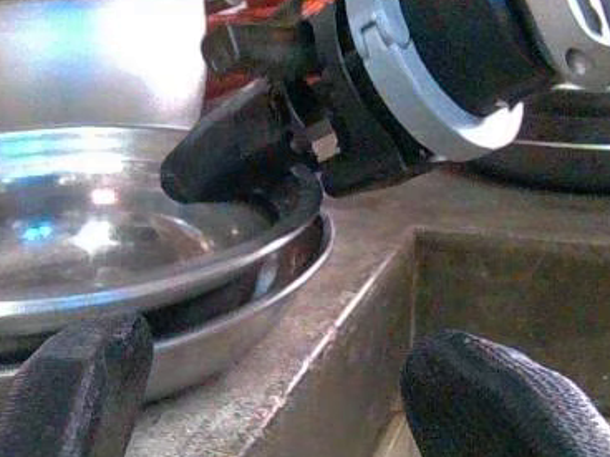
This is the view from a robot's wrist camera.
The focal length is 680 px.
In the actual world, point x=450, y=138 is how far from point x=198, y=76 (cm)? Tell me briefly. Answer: 30.8 centimeters
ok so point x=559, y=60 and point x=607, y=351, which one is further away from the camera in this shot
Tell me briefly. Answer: It would be point x=607, y=351.
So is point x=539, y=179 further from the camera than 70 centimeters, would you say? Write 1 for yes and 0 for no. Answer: 0
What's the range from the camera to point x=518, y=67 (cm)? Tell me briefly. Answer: 16.8 centimeters.
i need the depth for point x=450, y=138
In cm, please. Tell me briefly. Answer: Somewhere near 18.2 centimeters.
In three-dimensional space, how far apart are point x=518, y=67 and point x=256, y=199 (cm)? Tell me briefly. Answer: Estimated: 9.7 centimeters.
